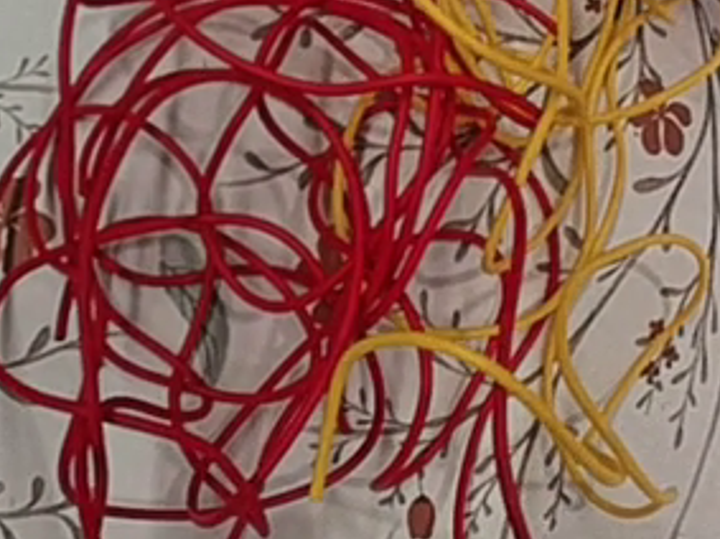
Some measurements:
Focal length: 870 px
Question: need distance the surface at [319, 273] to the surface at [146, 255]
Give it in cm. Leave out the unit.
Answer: 3.2

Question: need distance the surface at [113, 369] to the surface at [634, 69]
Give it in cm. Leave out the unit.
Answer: 12.0

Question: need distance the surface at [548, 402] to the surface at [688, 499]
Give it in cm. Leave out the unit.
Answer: 4.0

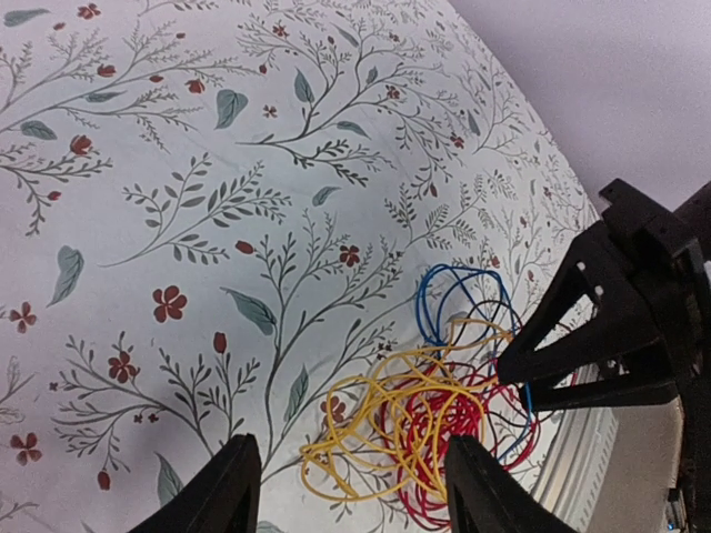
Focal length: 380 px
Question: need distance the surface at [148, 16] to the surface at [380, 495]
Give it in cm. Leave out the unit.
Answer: 32.7

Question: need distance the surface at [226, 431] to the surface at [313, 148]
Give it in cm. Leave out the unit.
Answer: 16.9

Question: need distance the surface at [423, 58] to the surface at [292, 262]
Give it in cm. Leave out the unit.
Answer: 28.1

